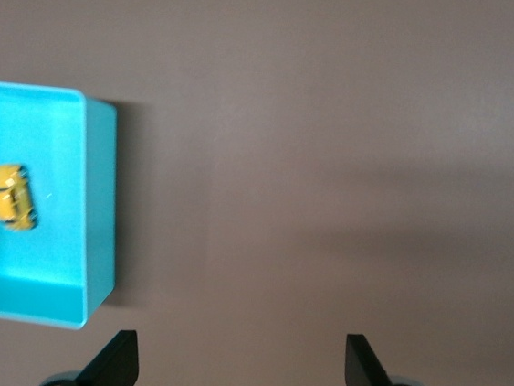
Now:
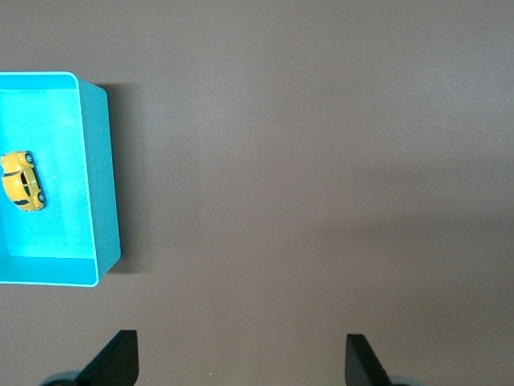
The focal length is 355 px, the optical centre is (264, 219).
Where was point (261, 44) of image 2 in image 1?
[292, 74]
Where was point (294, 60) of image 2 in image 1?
[326, 96]
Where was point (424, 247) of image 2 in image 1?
[447, 308]
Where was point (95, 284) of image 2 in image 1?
[83, 325]
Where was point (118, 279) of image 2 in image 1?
[109, 315]
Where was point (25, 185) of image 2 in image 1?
[15, 202]
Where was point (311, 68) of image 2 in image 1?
[345, 105]
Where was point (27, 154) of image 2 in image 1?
[22, 167]
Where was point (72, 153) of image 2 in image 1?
[71, 171]
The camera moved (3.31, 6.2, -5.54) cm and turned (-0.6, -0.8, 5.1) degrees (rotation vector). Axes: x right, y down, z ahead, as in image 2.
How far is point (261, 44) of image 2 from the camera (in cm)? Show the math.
Same point in image 1: (292, 74)
Lens distortion: small
Without the rotation = (292, 74) rotated by (0.6, 0.8, -5.1) degrees = (284, 67)
Parallax in x = 284 - 261 = 23 px
Pixels from centre = 284 - 264 = 20 px
Depth = (focal length * move right - pixels from centre * move ahead) / parallax = (355 * 3.31 - 20 * (-5.54)) / 23 = (1175.05 - (-110.8)) / 23 = 1285.85 / 23 = 55.9 cm
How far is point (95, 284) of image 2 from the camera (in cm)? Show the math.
Same point in image 1: (83, 325)
Lens distortion: small
Without the rotation = (83, 325) rotated by (0.6, 0.8, -5.1) degrees = (100, 336)
Parallax in y = 336 - 284 = 52 px
Pixels from centre = 336 - 219 = 117 px
Depth = (focal length * move down - pixels from centre * move ahead) / parallax = (355 * 6.2 - 117 * (-5.54)) / 52 = (2201 - (-648.18)) / 52 = 2849.18 / 52 = 54.8 cm
